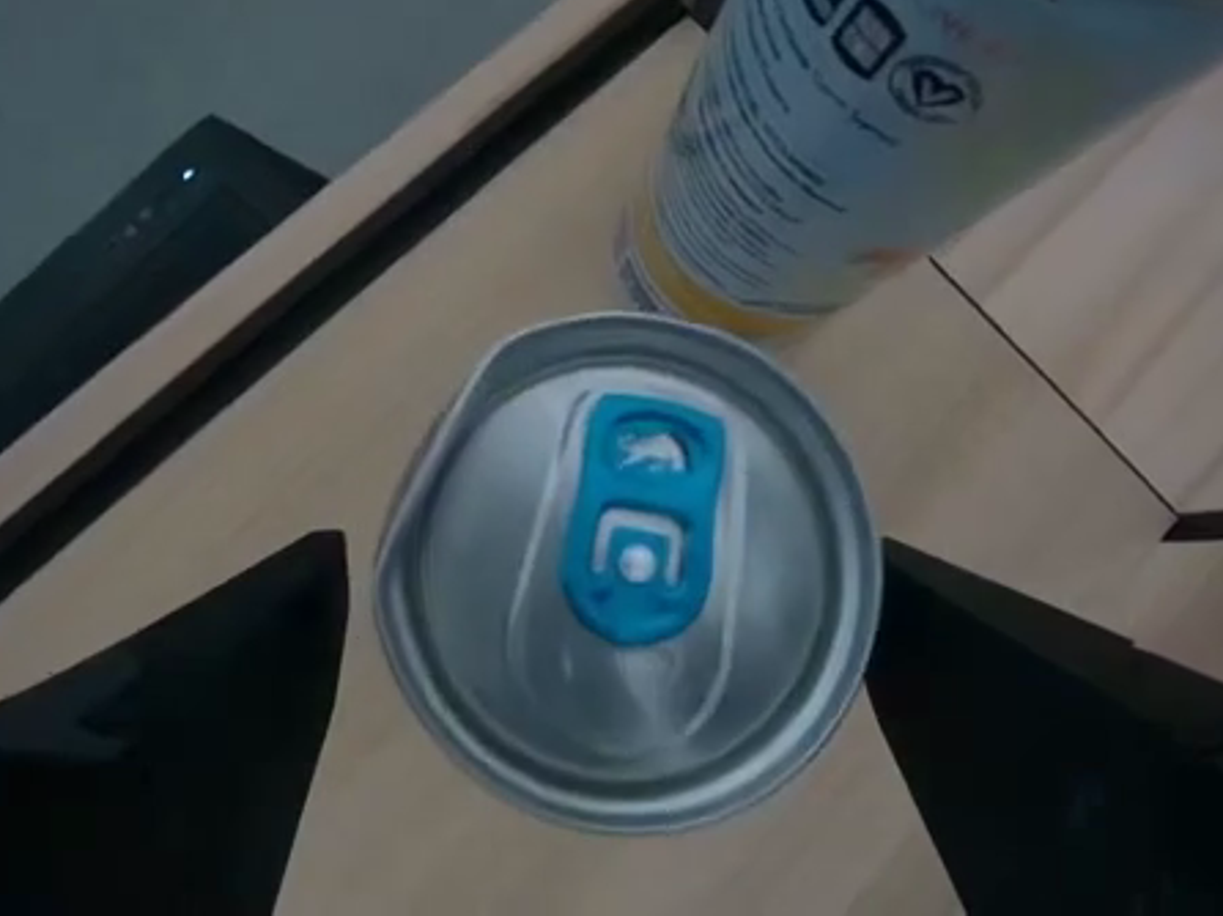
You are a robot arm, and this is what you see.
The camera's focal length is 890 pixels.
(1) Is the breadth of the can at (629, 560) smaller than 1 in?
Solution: no
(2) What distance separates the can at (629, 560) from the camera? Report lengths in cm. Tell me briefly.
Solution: The camera is separated from the can at (629, 560) by 8.5 cm.
